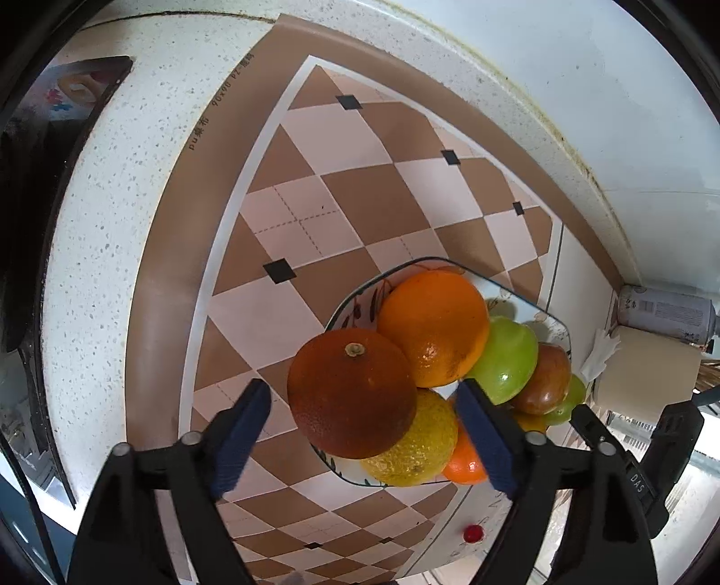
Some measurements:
> Between pixel (543,319) and pixel (320,425), what's the distance in m? Digits only.
0.208
> Camera-to-pixel (475,257) range in m? Digits only.
0.195
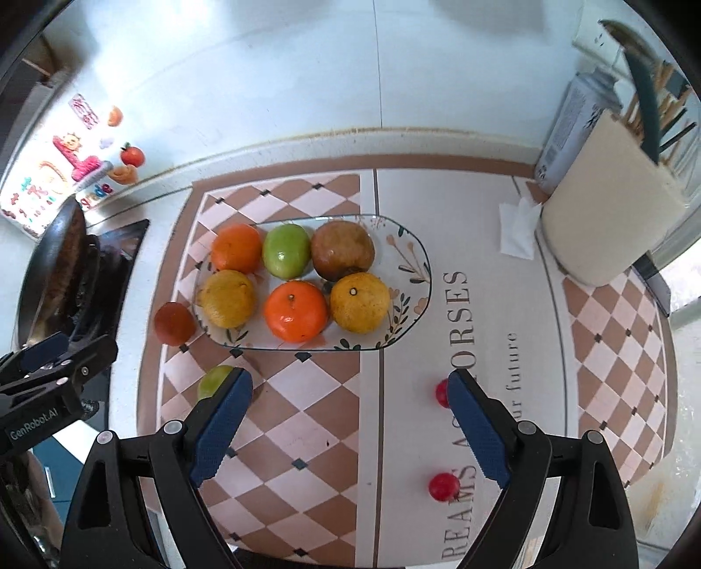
> Between pixel (177,98) and pixel (541,249), what's the distance in m? Digits only.
0.561
> Camera-to-pixel (541,249) range in m? Digits only.
0.298
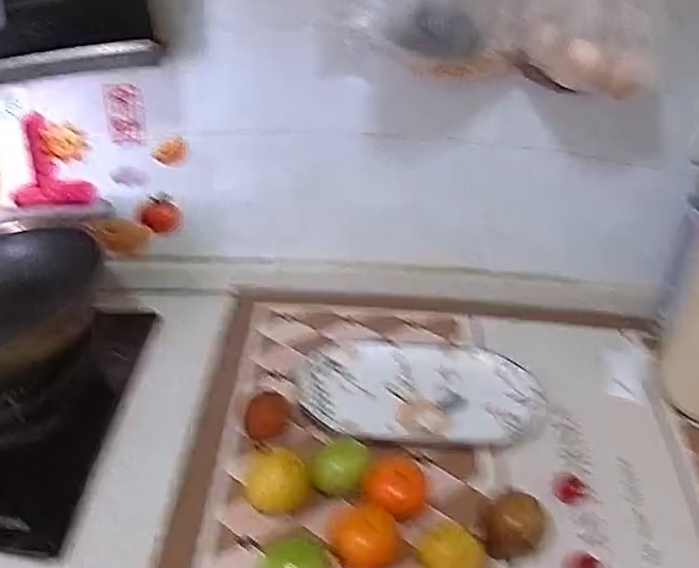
> Between pixel (142,218) and pixel (217,444), what's the distance in m? Digits only.
0.363
> Camera-to-pixel (142,218) range in m? Digits only.
0.866
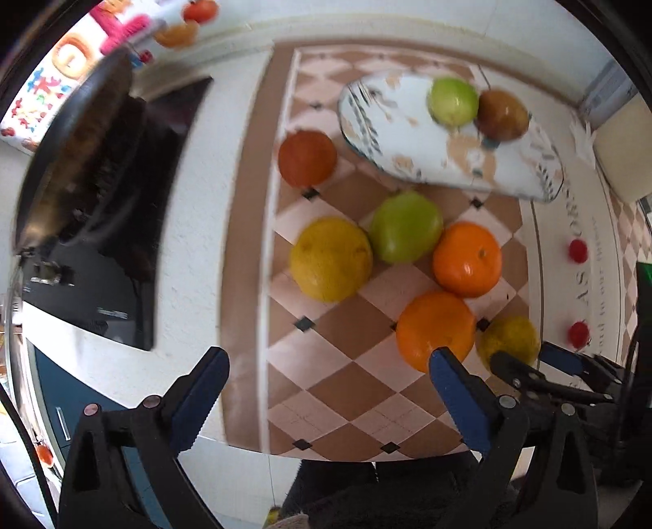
> Between pixel (439,328) and pixel (522,249), what's the distance in m? Digits only.
0.150
> Camera-to-pixel (335,346) range in m? Digits only.
0.209
